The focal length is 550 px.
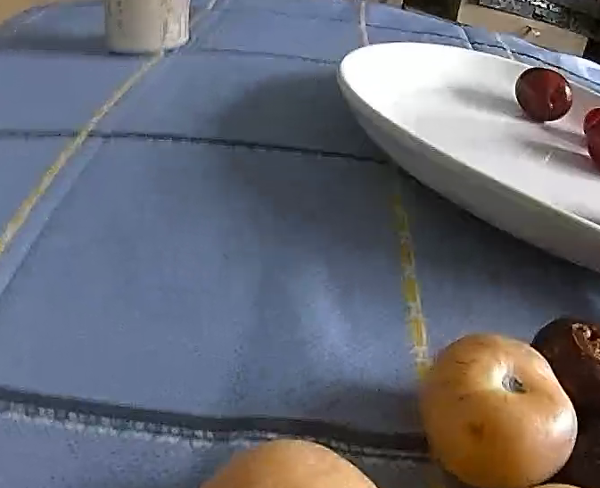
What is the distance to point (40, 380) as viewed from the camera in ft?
0.473

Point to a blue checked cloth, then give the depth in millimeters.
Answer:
[74, 281], 179 millimeters

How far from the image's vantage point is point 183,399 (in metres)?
0.145

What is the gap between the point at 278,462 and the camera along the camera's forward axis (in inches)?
3.97

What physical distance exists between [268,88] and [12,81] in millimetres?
173

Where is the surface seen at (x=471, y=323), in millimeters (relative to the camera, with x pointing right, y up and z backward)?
(60, -26, -185)

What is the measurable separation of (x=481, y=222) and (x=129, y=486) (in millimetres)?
186

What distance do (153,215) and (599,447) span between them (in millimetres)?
177

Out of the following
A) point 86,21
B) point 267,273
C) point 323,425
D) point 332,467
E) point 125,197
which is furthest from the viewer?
point 86,21

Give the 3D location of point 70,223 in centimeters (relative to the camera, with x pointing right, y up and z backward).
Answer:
(-9.0, 1.2, -20.6)

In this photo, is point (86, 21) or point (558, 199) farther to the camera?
point (86, 21)

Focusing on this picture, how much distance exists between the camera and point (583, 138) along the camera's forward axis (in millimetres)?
351

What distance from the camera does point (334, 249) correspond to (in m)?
0.208

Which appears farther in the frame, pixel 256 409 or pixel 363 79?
pixel 363 79

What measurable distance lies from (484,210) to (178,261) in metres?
0.117

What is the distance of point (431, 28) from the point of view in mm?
559

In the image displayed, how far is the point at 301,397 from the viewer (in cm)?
15.0

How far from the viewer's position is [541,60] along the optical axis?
1.787ft

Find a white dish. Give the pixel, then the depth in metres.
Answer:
[431,103], 0.335 metres
